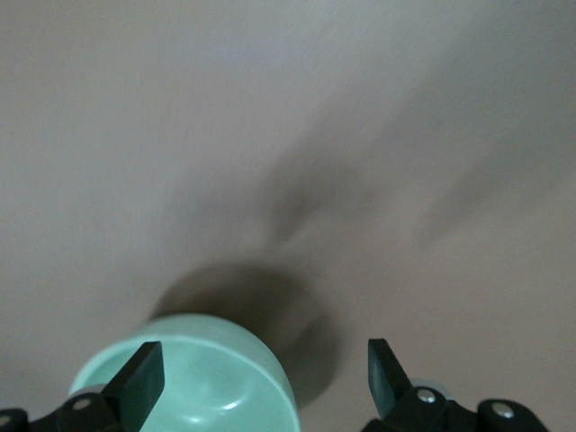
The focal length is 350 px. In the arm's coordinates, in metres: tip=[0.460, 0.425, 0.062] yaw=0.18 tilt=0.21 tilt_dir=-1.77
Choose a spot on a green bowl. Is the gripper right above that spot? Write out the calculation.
Green bowl: at (227, 384)
Going straight down, the gripper lands at: (280, 279)
Offset right in the picture ≈ -0.037 m
Offset up in the picture ≈ -0.076 m
Picture right, in the arm's axes = (cos(yaw), sin(yaw)) = (cos(0.18), sin(0.18)) = (0.984, 0.179)
Picture up, in the arm's axes = (-sin(yaw), cos(yaw)) = (-0.179, 0.984)
Move = offset right · picture right + offset up · picture up = -0.037 · (0.984, 0.179) + (-0.076) · (-0.179, 0.984) = (-0.023, -0.081) m
New position = tip + move = (0.460, 0.425) + (-0.023, -0.081) = (0.437, 0.344) m
Distance to move = √((-0.023)² + (-0.081)²) = 0.084 m
Lined up (within 0.02 m)? 0.084 ≥ 0.02, so no
